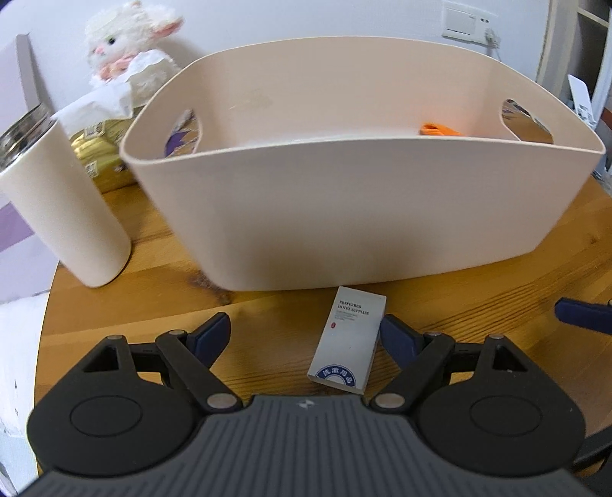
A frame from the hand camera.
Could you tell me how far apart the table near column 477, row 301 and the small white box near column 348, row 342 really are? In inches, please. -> Somewhere around 3.9in.
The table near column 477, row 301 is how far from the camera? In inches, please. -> I'd estimate 6.6in.
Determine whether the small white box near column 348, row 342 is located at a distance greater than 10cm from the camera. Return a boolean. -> true
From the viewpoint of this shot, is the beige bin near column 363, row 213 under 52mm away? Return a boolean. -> false
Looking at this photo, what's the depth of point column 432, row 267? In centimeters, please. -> Maybe 16.5cm.
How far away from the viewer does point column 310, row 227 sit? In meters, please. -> I'd estimate 0.122m.
